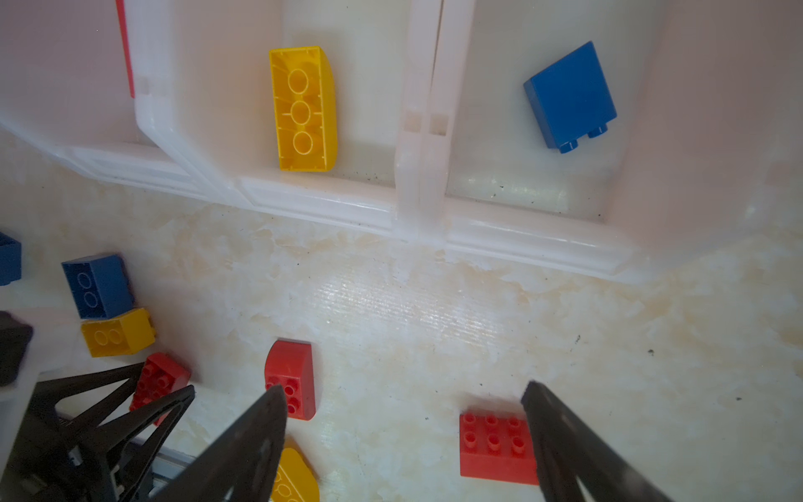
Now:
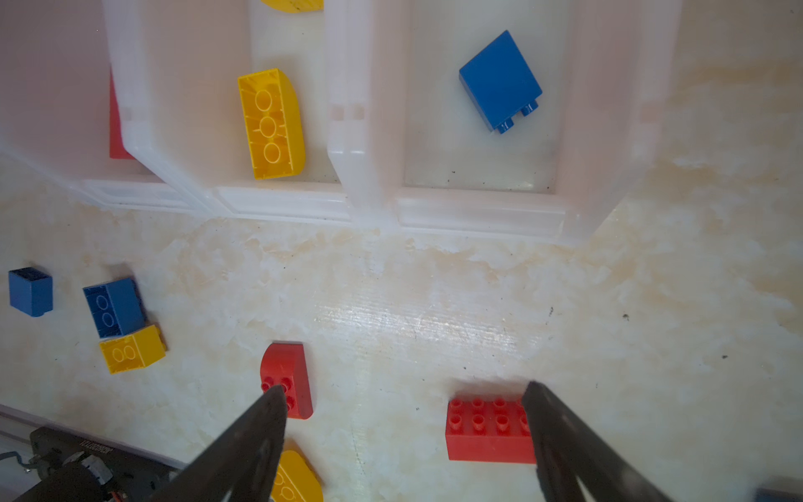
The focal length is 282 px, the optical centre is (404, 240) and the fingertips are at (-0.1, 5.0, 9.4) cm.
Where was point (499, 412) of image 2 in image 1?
[514, 433]
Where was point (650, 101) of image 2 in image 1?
[777, 163]
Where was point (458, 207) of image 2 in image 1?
[516, 232]
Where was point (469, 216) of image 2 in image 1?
[524, 243]
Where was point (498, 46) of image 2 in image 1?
[577, 59]
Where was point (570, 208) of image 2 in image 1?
[637, 248]
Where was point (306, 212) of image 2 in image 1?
[339, 215]
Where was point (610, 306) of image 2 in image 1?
[637, 340]
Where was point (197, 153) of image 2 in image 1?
[220, 138]
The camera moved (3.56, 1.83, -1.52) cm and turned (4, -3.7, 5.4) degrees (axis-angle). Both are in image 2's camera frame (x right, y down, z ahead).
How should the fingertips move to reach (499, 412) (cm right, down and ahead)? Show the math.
In image 1: (514, 433)
Lens distortion: small
Corrected for the turn = (514, 433) rotated by (-4, 3.7, -5.4) degrees = (562, 457)
Shift in x = 562 − 499 = 63 px
Pixels from centre = 562 − 404 = 158 px
Depth = (focal length × move right − pixels from centre × move ahead) / shift = (282 × 3.56 − 158 × (-1.52)) / 63 = (1003.92 − (-240.16)) / 63 = 1244.08 / 63 = 19.7 cm
Right of the camera ≈ 6.7 cm
Down from the camera ≈ 11.3 cm
From the fingertips = (right, down, depth) − fingertips = (6.7, 11.3, 19.7) − (-0.1, 5.0, 9.4) = (6.8, 6.3, 10.3) cm
If I closed now, would that point be between the fingertips? no
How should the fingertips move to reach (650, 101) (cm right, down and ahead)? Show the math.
In image 1: (777, 163)
Lens distortion: small
Corrected for the turn = (777, 163) rotated by (-4, 3.7, -5.4) degrees = (813, 140)
Shift in x = 813 − 650 = 163 px
Pixels from centre = 813 − 404 = 409 px
Depth = (focal length × move right − pixels from centre × move ahead) / shift = (282 × 3.56 − 409 × (-1.52)) / 163 = (1003.92 − (-621.68)) / 163 = 1625.6 / 163 = 10.0 cm
Right of the camera ≈ 8.8 cm
Down from the camera ≈ -4.6 cm
From the fingertips = (right, down, depth) − fingertips = (8.8, -4.6, 10.0) − (-0.1, 5.0, 9.4) = (8.9, -9.6, 0.6) cm
If I closed now, would that point be between the fingertips? no
